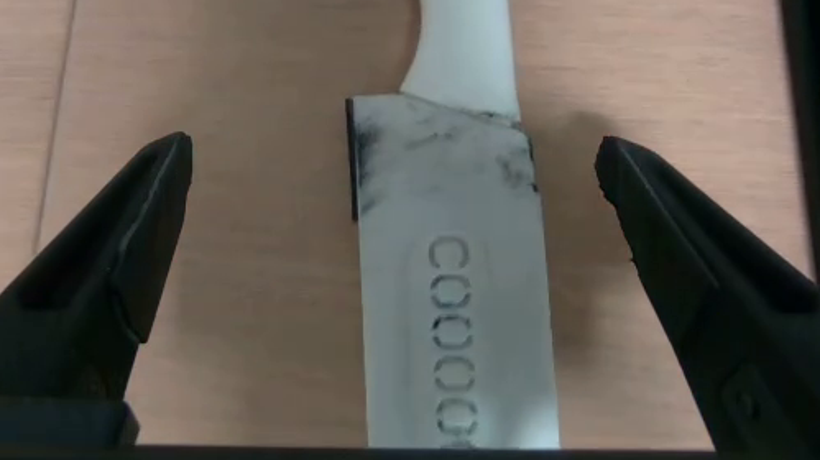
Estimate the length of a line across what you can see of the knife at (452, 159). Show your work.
Physical size ≈ 4.0 cm
Edge pixels: (352, 166), (530, 154)
Size in pixels = √((530 − 352)² + (166 − 154)²) = 178 px
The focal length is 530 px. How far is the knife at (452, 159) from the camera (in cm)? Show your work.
Depth = focal length × physical size / size in pixels = 530 × 4.0 / 178 = 11.9 cm
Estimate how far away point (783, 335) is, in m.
0.071
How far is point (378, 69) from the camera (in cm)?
13.9
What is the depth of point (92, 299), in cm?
7.6
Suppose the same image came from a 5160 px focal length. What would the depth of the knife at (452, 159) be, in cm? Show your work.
Depth = focal length × physical size / size in pixels = 5160 × 4.0 / 178 = 116.0 cm
